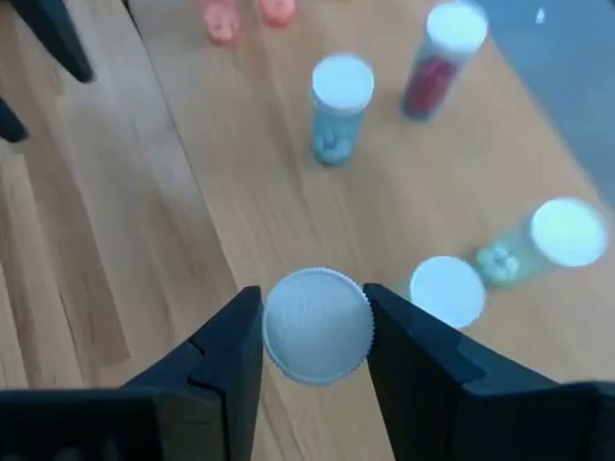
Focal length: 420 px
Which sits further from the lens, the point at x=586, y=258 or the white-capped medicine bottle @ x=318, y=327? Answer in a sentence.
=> The point at x=586, y=258 is the farther one.
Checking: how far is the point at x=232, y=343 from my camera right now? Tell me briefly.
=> Looks like 0.072 m.
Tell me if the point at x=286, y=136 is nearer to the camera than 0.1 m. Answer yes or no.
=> no
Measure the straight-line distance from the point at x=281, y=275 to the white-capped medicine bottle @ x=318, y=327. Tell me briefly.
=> 0.125 m
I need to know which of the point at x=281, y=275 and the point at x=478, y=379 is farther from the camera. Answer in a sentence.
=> It would be the point at x=281, y=275.
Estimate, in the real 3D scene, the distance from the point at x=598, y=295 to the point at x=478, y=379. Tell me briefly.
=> About 0.199 m.
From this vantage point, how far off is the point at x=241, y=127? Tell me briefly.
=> About 0.240 m from the camera.
